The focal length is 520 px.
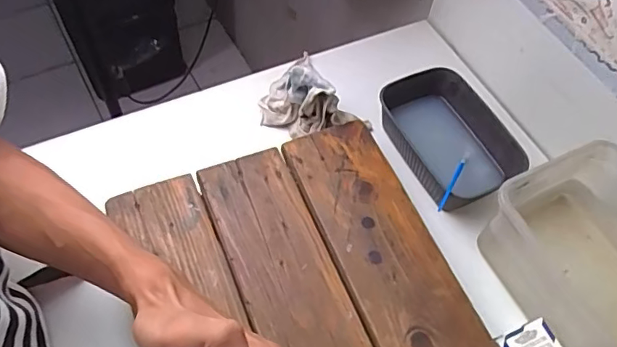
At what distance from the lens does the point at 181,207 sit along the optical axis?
50.9cm

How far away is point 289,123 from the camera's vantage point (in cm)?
61.9

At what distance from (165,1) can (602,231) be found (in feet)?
4.18

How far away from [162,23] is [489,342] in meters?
1.37

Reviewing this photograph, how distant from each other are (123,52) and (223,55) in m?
0.36

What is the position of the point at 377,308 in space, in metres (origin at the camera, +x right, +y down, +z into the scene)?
(0.062, 0.122, 0.468)

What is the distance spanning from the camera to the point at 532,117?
625mm

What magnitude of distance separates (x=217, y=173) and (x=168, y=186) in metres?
0.05

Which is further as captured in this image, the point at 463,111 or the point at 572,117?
the point at 463,111

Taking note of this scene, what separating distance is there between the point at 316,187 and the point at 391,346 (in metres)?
0.17

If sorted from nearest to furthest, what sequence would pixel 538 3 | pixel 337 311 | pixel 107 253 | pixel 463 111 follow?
pixel 107 253
pixel 337 311
pixel 538 3
pixel 463 111

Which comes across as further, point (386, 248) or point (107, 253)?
point (386, 248)

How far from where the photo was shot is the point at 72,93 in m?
1.75

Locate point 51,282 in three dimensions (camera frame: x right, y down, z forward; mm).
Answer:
(-237, 101, 478)

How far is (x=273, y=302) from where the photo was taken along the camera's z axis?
464 millimetres

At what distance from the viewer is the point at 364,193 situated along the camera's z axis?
1.754 feet

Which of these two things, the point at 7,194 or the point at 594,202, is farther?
the point at 594,202

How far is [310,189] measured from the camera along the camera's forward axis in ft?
1.75

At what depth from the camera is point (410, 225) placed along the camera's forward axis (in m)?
0.52

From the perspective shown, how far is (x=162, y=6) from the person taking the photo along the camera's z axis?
1.46 metres

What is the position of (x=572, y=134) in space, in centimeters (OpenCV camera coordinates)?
(29.4, -4.3, 57.6)

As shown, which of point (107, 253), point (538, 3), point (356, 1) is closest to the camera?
point (107, 253)

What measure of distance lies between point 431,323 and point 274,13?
3.659 feet
